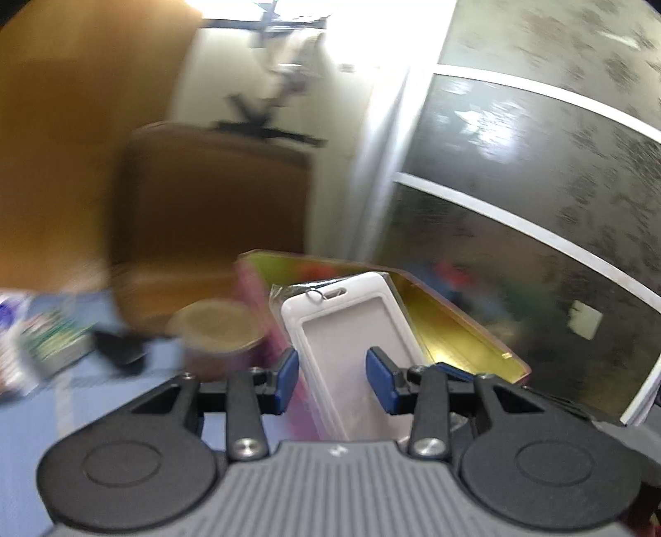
### distance the point at 364,107 and the point at 219,335
Give it in millimeters.
Looks like 575 millimetres.

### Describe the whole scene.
A dark grey gripper with blue-tipped fingers reaches over a blue surface, where a white badge holder in clear plastic leans in an open box. Several small items sit on the left, out of focus, with a brown chair behind them. Dark, patterned glass-like panels with pale frames fill the right side.

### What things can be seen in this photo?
A gripper, a white badge holder in clear plastic, an open box with a yellowish inside, a round tub-like item, a brown chair, a blue tabletop and dark patterned panels with pale frames.

### The point at 526,127 or the point at 219,335: which one is farther away from the camera?
The point at 526,127 is the farther one.

### The point at 526,127 is how far from the point at 428,341 (millimeters)?
Looks like 441 millimetres.

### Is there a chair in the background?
Yes, a brown one.

### Give an estimate of the distance between the point at 524,266 and the point at 328,28. Give it in millimeters.
About 579 millimetres.

